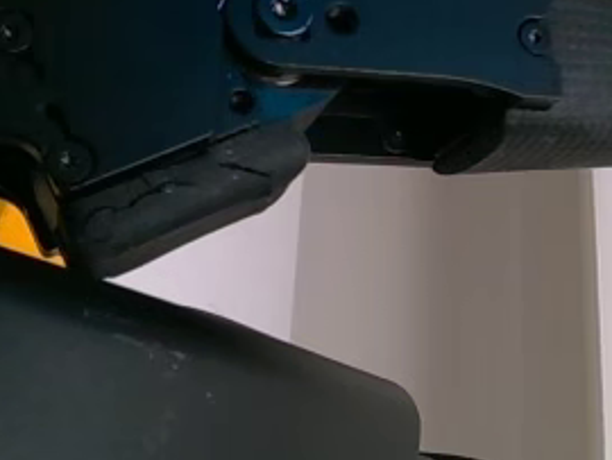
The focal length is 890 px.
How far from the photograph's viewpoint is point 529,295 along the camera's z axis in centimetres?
82.6

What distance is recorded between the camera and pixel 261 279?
680 millimetres

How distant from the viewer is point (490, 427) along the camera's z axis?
0.801 m

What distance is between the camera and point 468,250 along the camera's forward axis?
83.0cm

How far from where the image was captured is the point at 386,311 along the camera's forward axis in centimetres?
81.4

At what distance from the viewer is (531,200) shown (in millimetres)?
840

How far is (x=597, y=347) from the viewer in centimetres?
76.4

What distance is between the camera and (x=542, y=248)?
0.833 meters

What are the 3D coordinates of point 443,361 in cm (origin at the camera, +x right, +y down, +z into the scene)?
(12.4, 11.8, 81.0)

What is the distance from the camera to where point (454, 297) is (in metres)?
0.822

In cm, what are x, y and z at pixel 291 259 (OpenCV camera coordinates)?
(-1.2, 2.5, 77.5)

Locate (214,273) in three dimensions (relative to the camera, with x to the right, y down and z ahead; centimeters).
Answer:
(-5.8, 2.7, 57.3)
